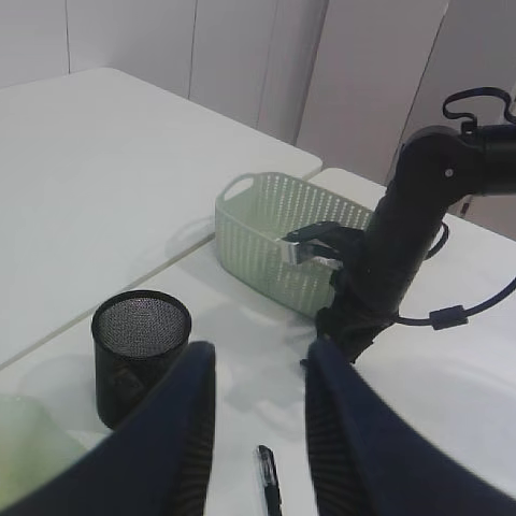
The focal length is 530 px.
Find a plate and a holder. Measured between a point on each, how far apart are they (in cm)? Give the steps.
Plate: pixel (26, 463), depth ≈ 42.1 cm
Holder: pixel (140, 348), depth ≈ 45.8 cm
Difference across the image ≈ 11.6 cm
Depth difference = 45.8 - 42.1 = 3.7 cm
Distance = √(difference across the image² + depth difference²) = √(11.6² + 3.7²) = 12.2 cm
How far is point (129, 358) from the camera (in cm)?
42.1
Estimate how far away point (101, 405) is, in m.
0.481
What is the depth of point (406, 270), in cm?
47.1
